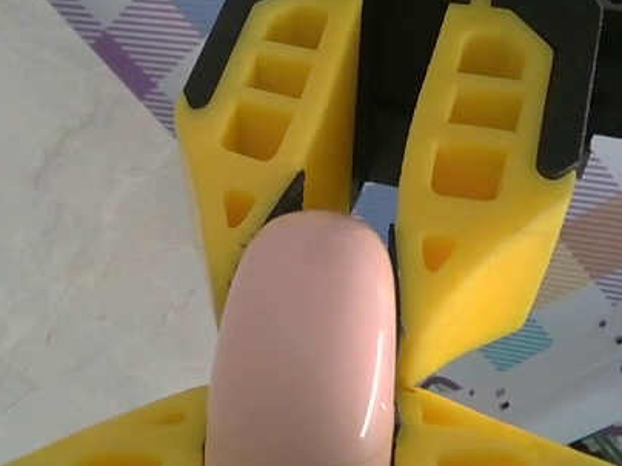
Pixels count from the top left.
(1) How far off is pixel <276, 59> from whoever took this picture? Tell me briefly.
Solution: Pixel <276, 59> sits about 10.6 cm away.
(2) How far off is pixel <513, 374> from whoever took this picture? Tell me briefly.
Solution: Pixel <513, 374> sits about 44.4 cm away.
(3) How far off is pixel <177, 40> from whoever took this picture? Tell me briefly.
Solution: Pixel <177, 40> sits about 69.7 cm away.
(4) How far off is pixel <143, 351> from whoever took this picture? Tell me briefly.
Solution: Pixel <143, 351> sits about 48.8 cm away.
